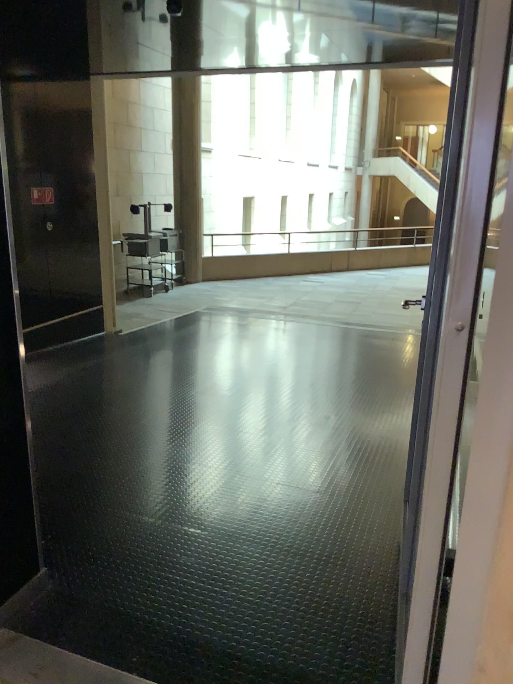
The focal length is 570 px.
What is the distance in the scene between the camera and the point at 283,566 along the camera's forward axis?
2.41m

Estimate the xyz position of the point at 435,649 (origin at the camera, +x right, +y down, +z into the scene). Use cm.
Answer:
(43, 74, 136)

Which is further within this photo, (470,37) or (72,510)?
(72,510)

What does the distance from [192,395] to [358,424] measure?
1336mm

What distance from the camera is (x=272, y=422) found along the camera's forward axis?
4051 millimetres

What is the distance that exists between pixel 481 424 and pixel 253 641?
1335 mm

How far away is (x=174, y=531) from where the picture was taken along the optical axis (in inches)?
104

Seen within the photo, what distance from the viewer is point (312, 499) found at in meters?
3.01

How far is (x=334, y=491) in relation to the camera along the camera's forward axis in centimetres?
310

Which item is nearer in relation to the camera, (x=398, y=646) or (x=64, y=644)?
(x=398, y=646)

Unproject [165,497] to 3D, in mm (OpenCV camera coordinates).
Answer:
(-477, 815, 2947)

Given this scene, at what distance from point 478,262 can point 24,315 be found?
4.93ft

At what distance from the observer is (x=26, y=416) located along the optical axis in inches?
79.4

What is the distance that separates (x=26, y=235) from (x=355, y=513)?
2.01m

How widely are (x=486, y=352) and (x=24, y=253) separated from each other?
153 centimetres

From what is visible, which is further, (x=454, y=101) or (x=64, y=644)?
(x=64, y=644)

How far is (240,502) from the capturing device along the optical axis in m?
2.94

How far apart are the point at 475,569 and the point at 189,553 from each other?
5.19ft

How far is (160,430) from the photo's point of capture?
12.6 feet

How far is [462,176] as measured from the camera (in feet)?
4.66

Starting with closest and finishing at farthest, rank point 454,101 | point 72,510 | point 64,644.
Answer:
1. point 454,101
2. point 64,644
3. point 72,510

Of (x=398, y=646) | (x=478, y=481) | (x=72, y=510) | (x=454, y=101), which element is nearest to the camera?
(x=478, y=481)

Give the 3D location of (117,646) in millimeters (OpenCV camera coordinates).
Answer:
(-478, 1046, 1936)
